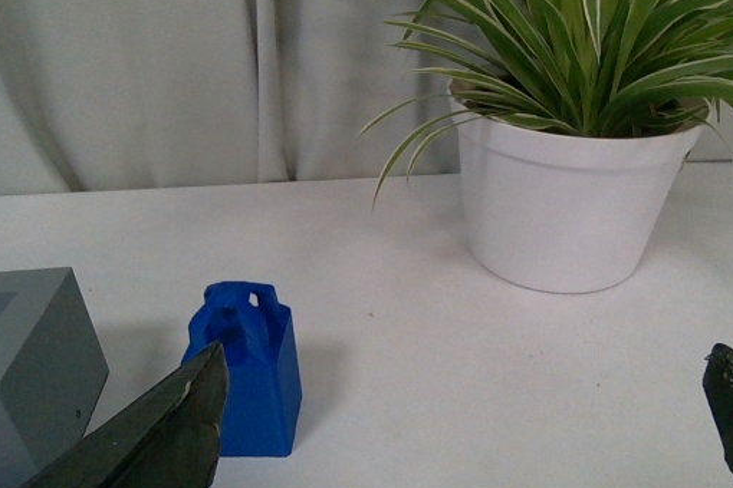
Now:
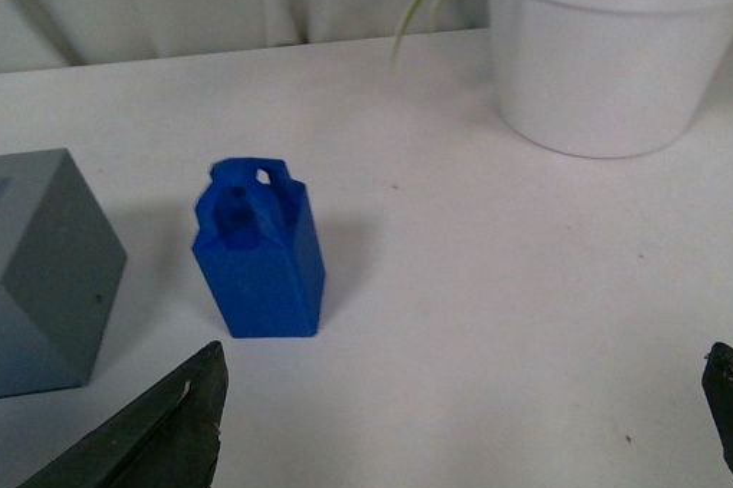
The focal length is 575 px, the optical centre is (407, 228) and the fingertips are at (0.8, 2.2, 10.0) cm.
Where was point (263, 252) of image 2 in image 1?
[248, 370]
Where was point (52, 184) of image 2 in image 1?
[54, 300]
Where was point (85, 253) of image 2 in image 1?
[73, 367]
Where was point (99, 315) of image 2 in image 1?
[77, 430]
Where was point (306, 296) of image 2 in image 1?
[284, 415]
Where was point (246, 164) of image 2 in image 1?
[239, 287]
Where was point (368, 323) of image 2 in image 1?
[341, 444]
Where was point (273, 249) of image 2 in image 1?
[258, 366]
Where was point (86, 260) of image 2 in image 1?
[73, 374]
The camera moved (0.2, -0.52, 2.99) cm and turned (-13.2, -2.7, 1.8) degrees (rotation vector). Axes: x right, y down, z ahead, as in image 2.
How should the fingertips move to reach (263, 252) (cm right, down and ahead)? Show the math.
Same point in image 1: (248, 370)
Lens distortion: small
Without the rotation = (248, 370) rotated by (13.2, 2.7, -1.8) degrees = (283, 238)
Parallax in x = 283 − 263 = 20 px
Pixels from centre = 283 − 407 = -124 px
Depth = (focal length × move right − pixels from centre × move ahead) / parallax = (575 × 0.2 − (-124) × 2.99) / 20 = (115 − (-370.76)) / 20 = 485.76 / 20 = 24.3 cm
Right of the camera = (x − centre x) × depth / focal length = (263 − 407) × 24.3 / 575 = -6.1 cm
Down from the camera = (y − centre y) × depth / focal length = (252 − 228) × 24.3 / 575 = 1.0 cm
Offset = (right, down, depth) − fingertips = (-6.1, 1.0, 24.3) − (0.8, 2.2, 10.0) = (-6.9, -1.2, 14.3) cm
Between the fingers? no
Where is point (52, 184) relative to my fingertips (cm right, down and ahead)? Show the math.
Same point in image 1: (54, 300)
Lens distortion: small
Without the rotation = (54, 300) rotated by (13.2, 2.7, -1.8) degrees = (92, 177)
Parallax in x = 92 − 52 = 40 px
Pixels from centre = 92 − 407 = -315 px
Depth = (focal length × move right − pixels from centre × move ahead) / parallax = (575 × 0.2 − (-315) × 2.99) / 40 = (115 − (-941.85)) / 40 = 1056.85 / 40 = 26.4 cm
Right of the camera ≈ -16.5 cm
Down from the camera ≈ -2.0 cm
Offset = (right, down, depth) − fingertips = (-16.5, -2.0, 26.4) − (0.8, 2.2, 10.0) = (-17.3, -4.2, 16.4) cm
Between the fingers? no
